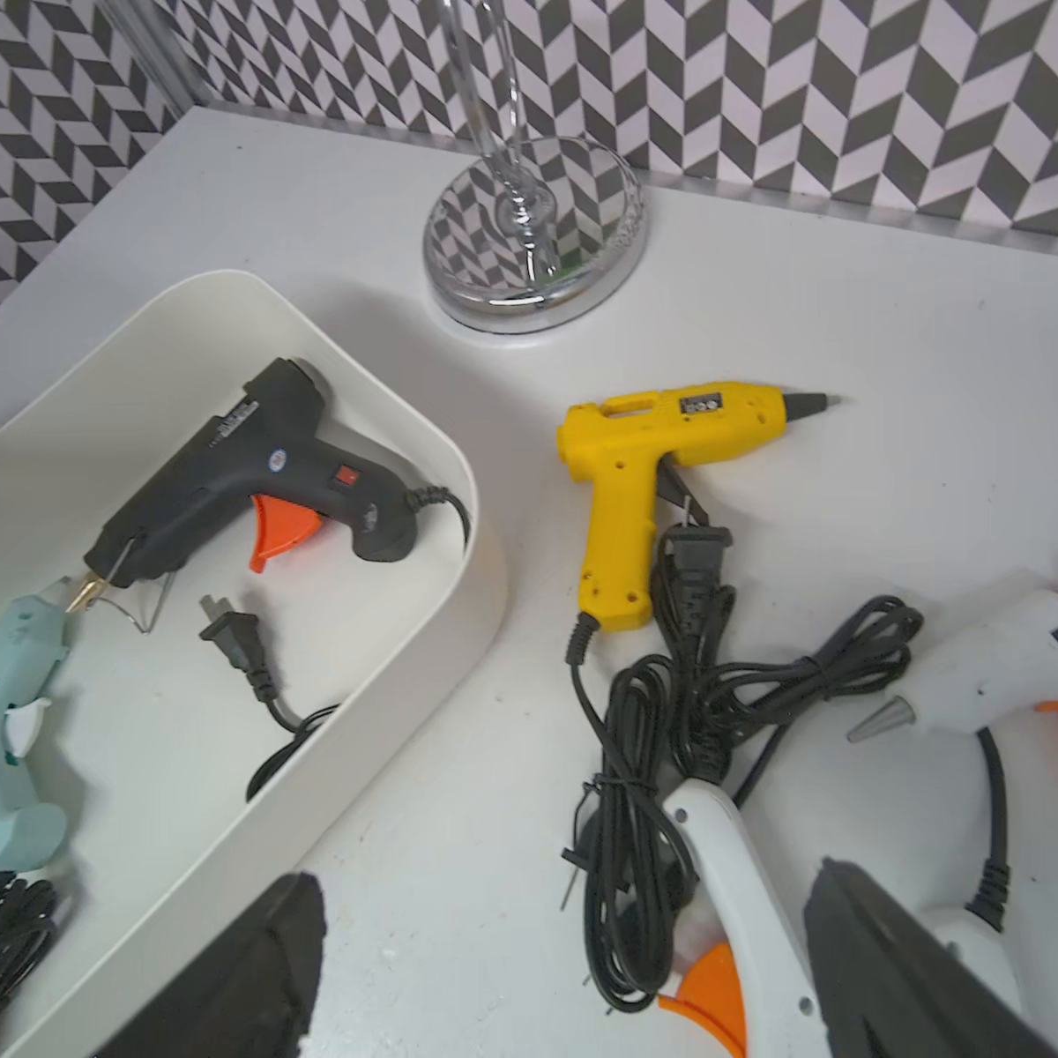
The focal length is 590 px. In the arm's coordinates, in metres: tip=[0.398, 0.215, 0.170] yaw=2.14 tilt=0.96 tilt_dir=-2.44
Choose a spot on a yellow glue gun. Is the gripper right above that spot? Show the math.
Yellow glue gun: pixel (704, 424)
Spot straight below the gripper: (601, 884)
Gap right in the picture ≈ 0.061 m
Gap up in the picture ≈ 0.183 m
Picture right, in the arm's axes = (cos(yaw), sin(yaw)) = (cos(2.14), sin(2.14)) = (-0.539, 0.842)
Picture up, in the arm's axes = (-sin(yaw), cos(yaw)) = (-0.842, -0.539)
Move = gap right × picture right + gap up × picture up = 0.061 × (-0.539, 0.842) + 0.183 × (-0.842, -0.539) = (-0.187, -0.047) m
Target = tip + move = (0.398, 0.215) + (-0.187, -0.047) = (0.211, 0.168) m
Length of the move = √((-0.187)² + (-0.047)²) = 0.193 m
Lined up (within 0.02 m)? 0.193 ≥ 0.02, so no
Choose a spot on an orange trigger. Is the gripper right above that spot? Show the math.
Orange trigger: pixel (292, 523)
Spot straight below the gripper: (601, 884)
Gap right in the picture ≈ -0.150 m
Gap up in the picture ≈ 0.154 m
Picture right, in the arm's axes = (cos(yaw), sin(yaw)) = (cos(2.14), sin(2.14)) = (-0.539, 0.842)
Picture up, in the arm's axes = (-sin(yaw), cos(yaw)) = (-0.842, -0.539)
Move = gap right × picture right + gap up × picture up = -0.150 × (-0.539, 0.842) + 0.154 × (-0.842, -0.539) = (-0.049, -0.209) m
Target = tip + move = (0.398, 0.215) + (-0.049, -0.209) = (0.349, 0.006) m
Length of the move = √((-0.049)² + (-0.209)²) = 0.215 m
Lined up (within 0.02 m)? 0.215 ≥ 0.02, so no
